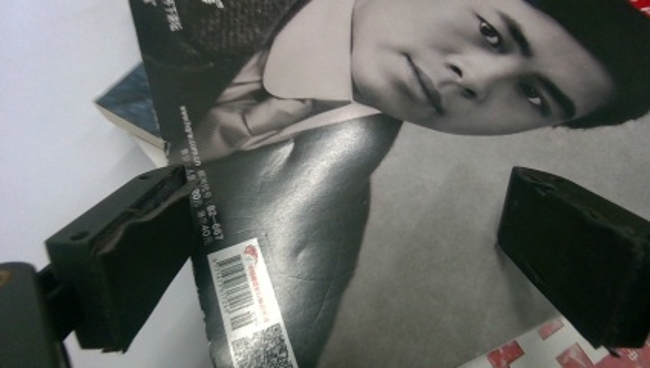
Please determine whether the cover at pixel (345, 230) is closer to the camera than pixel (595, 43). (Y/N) Y
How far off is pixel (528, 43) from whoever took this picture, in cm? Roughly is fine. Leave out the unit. 14
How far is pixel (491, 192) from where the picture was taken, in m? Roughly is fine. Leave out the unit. 0.10
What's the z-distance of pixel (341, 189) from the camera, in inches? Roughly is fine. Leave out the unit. 4
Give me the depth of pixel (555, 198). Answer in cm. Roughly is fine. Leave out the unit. 7
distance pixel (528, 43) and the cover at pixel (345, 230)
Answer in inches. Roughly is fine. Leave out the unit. 5
